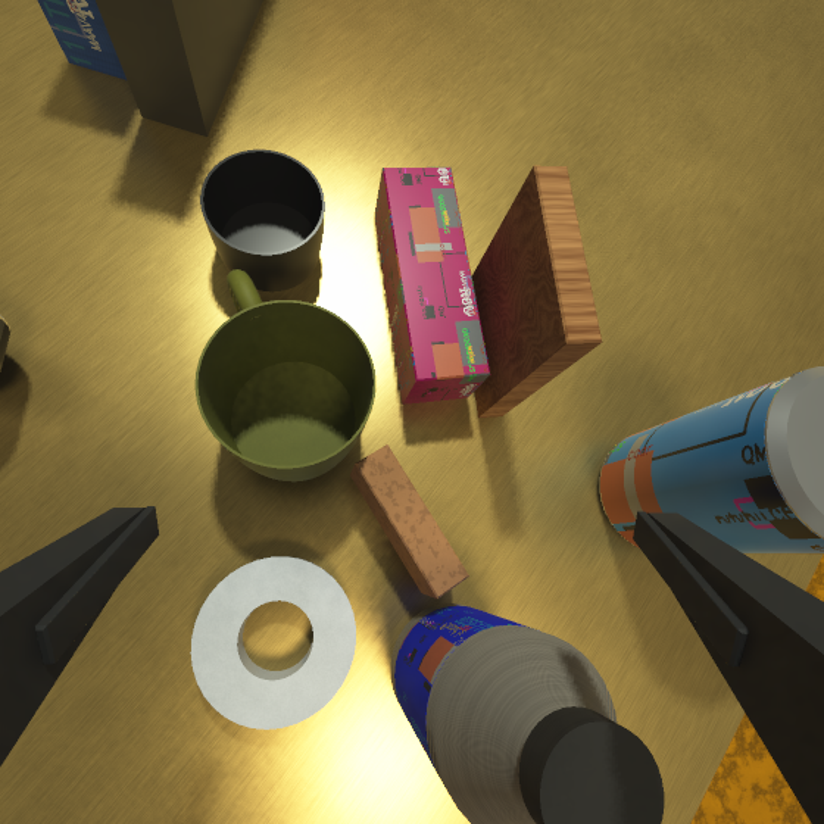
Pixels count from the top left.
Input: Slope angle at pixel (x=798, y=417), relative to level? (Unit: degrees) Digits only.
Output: 0
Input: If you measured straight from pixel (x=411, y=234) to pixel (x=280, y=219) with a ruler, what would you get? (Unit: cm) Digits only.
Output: 8.1
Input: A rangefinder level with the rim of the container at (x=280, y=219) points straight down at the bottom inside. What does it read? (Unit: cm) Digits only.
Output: 3.7
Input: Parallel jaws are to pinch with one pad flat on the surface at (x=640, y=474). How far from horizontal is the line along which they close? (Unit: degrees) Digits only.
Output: 0
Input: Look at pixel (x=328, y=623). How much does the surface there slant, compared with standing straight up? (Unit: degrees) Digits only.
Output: 90
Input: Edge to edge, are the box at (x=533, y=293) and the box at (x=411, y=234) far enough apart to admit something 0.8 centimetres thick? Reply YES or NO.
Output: NO
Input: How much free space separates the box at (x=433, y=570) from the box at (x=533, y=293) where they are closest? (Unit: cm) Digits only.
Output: 5.8
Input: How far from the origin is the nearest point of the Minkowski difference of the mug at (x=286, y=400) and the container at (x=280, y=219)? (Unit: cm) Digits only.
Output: 1.1
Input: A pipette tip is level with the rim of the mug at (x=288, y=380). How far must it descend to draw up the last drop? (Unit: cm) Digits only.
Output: 6.3
